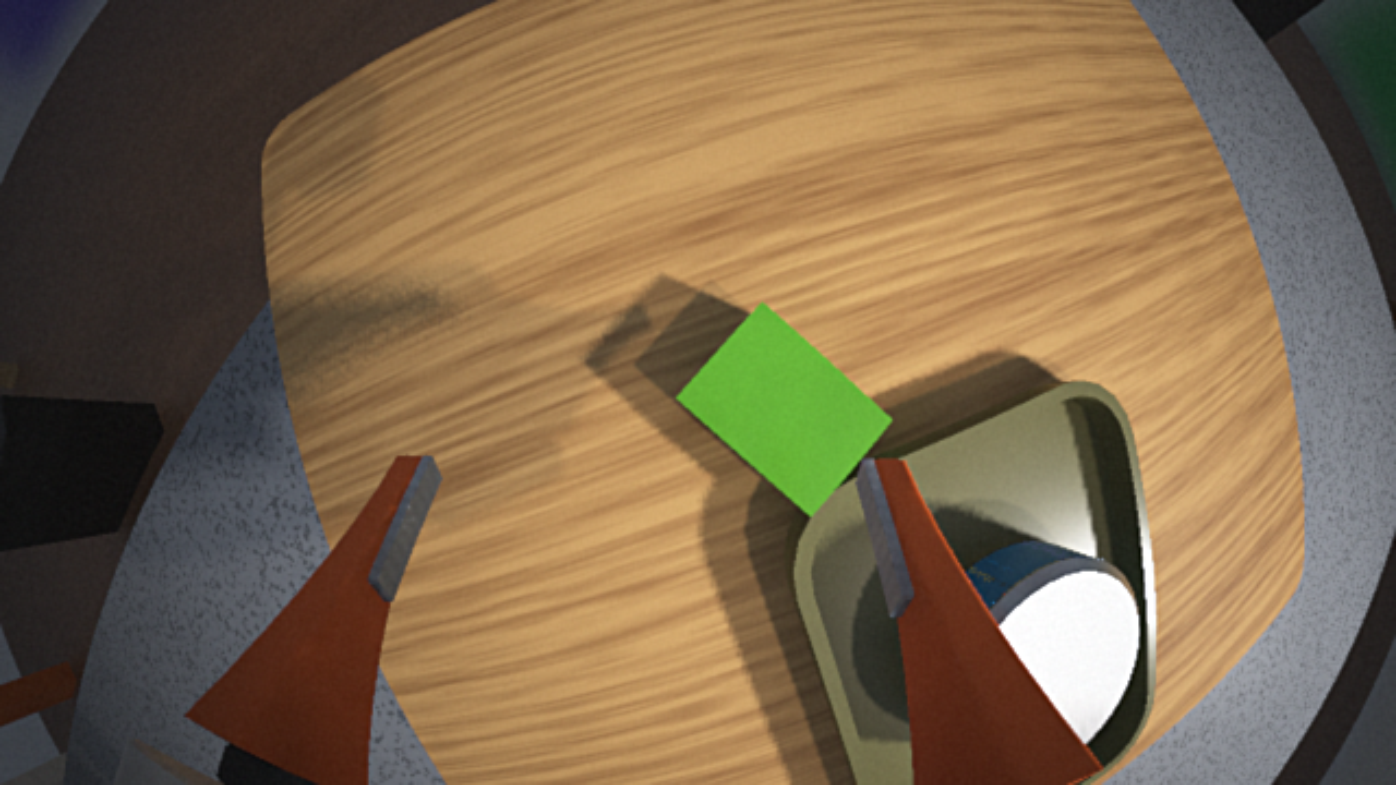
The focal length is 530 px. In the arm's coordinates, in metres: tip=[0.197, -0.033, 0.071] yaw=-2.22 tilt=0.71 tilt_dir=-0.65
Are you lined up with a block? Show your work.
Block: pixel (786, 408)
Spot straight below the gripper: (664, 448)
Offset right in the picture ≈ 0.035 m
Offset up in the picture ≈ 0.012 m
Picture right, in the arm's axes = (cos(yaw), sin(yaw)) = (cos(-2.22), sin(-2.22)) = (-0.605, -0.797)
Picture up, in the arm's axes = (-sin(yaw), cos(yaw)) = (0.797, -0.605)
Move = offset right × picture right + offset up × picture up = 0.035 × (-0.605, -0.797) + 0.012 × (0.797, -0.605) = (-0.012, -0.035) m
Target = tip + move = (0.197, -0.033) + (-0.012, -0.035) = (0.185, -0.068) m
Distance to move = √((-0.012)² + (-0.035)²) = 0.037 m
Lined up (within 0.02 m)? 0.037 ≥ 0.02, so no
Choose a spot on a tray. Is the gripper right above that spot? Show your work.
Tray: pixel (980, 513)
Spot straight below the gripper: (664, 448)
Offset right in the picture ≈ 0.107 m
Offset up in the picture ≈ -0.024 m
Picture right, in the arm's axes = (cos(yaw), sin(yaw)) = (cos(-2.22), sin(-2.22)) = (-0.605, -0.797)
Picture up, in the arm's axes = (-sin(yaw), cos(yaw)) = (0.797, -0.605)
Move = offset right × picture right + offset up × picture up = 0.107 × (-0.605, -0.797) + (-0.024) × (0.797, -0.605) = (-0.084, -0.071) m
Target = tip + move = (0.197, -0.033) + (-0.084, -0.071) = (0.113, -0.104) m
Distance to move = √((-0.084)² + (-0.071)²) = 0.110 m
Lined up (within 0.02 m)? 0.110 ≥ 0.02, so no
